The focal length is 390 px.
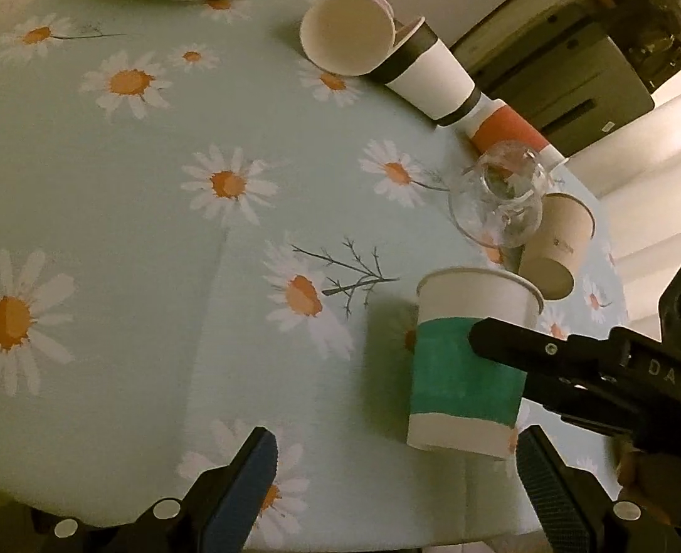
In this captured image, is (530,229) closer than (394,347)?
No

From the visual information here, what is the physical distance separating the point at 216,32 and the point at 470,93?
0.219m

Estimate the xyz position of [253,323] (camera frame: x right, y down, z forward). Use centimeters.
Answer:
(-4.2, 2.1, 18.1)

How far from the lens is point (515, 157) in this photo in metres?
0.279

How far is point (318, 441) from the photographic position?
0.172 metres

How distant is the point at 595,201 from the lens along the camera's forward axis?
0.553 meters

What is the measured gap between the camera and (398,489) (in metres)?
0.180

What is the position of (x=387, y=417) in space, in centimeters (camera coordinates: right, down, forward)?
(2.4, 7.5, 19.6)

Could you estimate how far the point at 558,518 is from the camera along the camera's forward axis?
70mm

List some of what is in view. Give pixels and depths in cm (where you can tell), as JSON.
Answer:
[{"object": "teal band", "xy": [470, 367]}, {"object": "daisy tablecloth", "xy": [115, 214], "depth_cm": 16.6}, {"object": "orange-banded cup", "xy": [507, 130], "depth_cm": 32.3}]

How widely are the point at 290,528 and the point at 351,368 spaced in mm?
87

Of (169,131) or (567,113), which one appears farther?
(567,113)

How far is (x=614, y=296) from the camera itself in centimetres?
44.6

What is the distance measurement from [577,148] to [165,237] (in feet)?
4.480

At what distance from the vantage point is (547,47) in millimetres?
932

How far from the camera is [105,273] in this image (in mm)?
153

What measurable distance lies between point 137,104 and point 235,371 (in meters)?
0.167

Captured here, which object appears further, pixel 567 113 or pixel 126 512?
pixel 567 113
